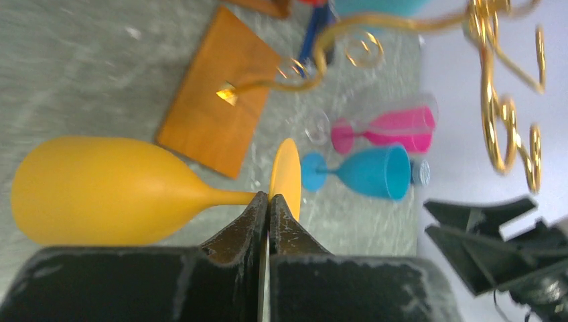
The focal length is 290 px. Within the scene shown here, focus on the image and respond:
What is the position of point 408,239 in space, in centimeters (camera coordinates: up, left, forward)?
(-21.2, -34.9, 80.3)

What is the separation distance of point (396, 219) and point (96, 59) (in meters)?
0.717

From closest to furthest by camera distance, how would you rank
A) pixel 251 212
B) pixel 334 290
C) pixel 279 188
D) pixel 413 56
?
pixel 334 290 → pixel 251 212 → pixel 279 188 → pixel 413 56

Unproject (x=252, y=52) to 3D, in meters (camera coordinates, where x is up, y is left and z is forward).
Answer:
(0.163, 0.045, 0.426)

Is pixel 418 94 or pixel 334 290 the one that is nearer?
pixel 334 290

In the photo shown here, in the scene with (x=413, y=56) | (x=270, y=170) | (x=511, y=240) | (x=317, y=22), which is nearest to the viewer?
(x=511, y=240)

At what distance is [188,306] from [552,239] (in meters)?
0.382

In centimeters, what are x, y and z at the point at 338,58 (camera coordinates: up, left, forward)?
(21.5, -11.4, 59.6)

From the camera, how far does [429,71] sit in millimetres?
890

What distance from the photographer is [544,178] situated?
67.9cm

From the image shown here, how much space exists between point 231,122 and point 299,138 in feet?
0.514

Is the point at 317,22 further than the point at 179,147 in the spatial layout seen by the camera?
Yes

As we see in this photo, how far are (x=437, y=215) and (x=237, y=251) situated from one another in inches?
14.82

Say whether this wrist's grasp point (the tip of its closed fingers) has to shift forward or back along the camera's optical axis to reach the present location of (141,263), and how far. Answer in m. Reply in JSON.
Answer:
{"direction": "back", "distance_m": 0.116}

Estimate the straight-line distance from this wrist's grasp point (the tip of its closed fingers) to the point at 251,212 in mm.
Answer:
40

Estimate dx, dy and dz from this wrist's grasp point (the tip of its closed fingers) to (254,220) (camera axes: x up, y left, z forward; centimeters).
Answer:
(-0.3, 0.4, -4.7)

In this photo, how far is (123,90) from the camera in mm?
329

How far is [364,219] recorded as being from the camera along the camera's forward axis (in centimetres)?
65.6

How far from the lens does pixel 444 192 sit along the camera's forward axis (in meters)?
0.842

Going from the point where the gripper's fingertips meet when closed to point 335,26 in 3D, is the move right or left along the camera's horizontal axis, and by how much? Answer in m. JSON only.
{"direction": "right", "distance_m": 0.049}

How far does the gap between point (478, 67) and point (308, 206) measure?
2.144 feet

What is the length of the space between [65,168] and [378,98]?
66.0 cm

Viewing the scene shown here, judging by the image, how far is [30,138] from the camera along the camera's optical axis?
10.83 inches

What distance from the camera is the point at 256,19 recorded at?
456 millimetres

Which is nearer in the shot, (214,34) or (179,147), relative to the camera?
(179,147)

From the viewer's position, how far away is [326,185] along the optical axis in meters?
0.568

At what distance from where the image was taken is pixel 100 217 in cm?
15.9
